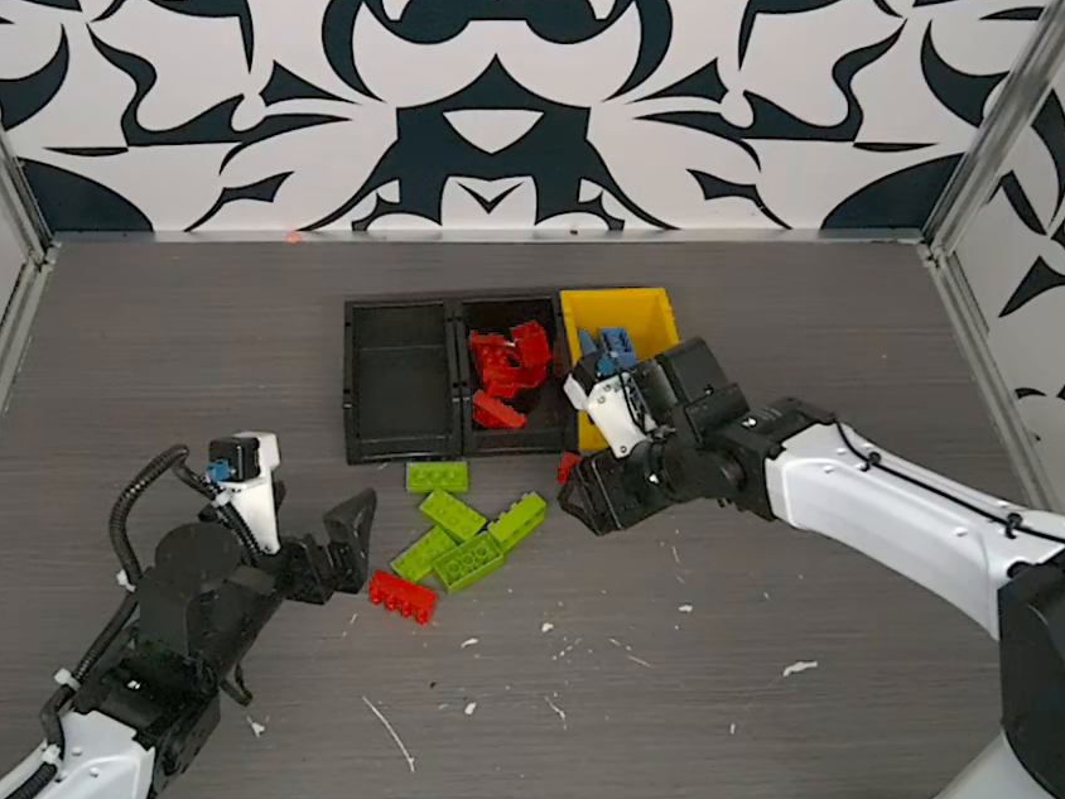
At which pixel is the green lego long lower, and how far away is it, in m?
(424, 554), 0.953 m
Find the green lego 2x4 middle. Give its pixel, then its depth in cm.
(464, 521), 96.6 cm
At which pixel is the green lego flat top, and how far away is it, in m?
(422, 479), 1.014 m
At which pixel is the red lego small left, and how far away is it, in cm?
(415, 603), 91.4 cm
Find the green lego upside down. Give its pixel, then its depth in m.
(463, 566), 0.929 m
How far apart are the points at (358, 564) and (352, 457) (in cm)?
24.2
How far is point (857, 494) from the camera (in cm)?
58.4
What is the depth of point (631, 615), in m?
0.924
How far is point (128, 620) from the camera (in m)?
0.649
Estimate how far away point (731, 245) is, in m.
1.265
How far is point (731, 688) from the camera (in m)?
0.875
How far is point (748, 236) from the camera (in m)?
1.289
